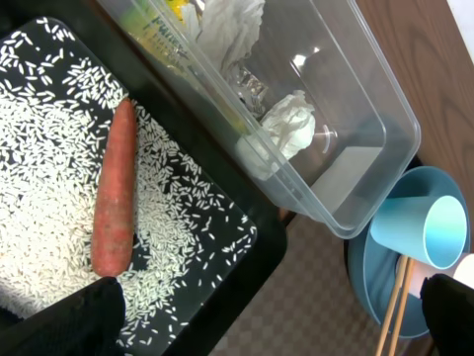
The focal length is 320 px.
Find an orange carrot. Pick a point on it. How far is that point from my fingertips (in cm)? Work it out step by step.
Where the fingertips would meet: at (267, 292), depth ~ 9.5 cm
Orange carrot: at (114, 226), depth ~ 22.6 cm
Ahead = object depth - fingertip depth = 22.6 - 9.5 = 13.1 cm
Right of the fingertips ~ -11.0 cm
Down from the fingertips ~ 0.0 cm
Distance = sqrt(ahead**2 + right**2 + down**2) = sqrt(13.1**2 + (-11.0)**2 + 0.0**2) = 17.1 cm
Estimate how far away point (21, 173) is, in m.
0.218
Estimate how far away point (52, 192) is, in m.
0.228
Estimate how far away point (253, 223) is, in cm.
31.4
